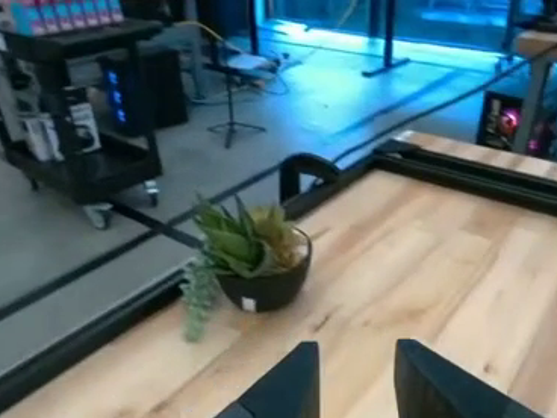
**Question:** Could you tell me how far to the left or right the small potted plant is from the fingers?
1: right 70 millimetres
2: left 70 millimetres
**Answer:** 2

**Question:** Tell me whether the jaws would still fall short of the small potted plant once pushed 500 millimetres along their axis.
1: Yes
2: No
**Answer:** 2

